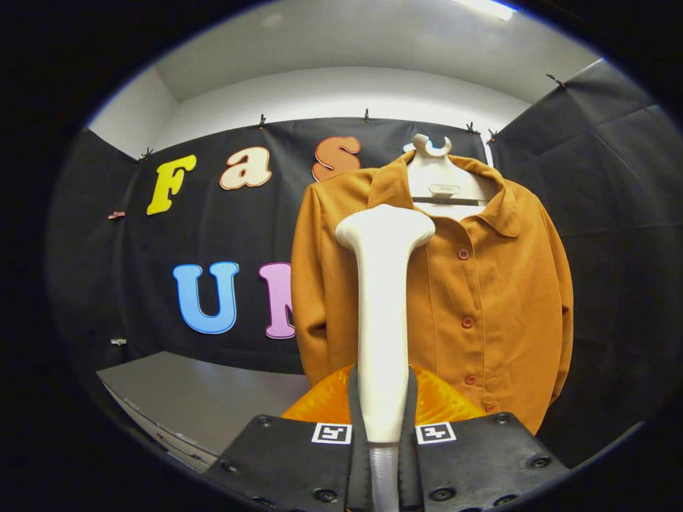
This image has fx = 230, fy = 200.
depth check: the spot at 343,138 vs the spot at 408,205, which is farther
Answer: It's the spot at 343,138.
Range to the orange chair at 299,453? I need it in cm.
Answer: I can't answer that: there isn't an orange chair in the photo.
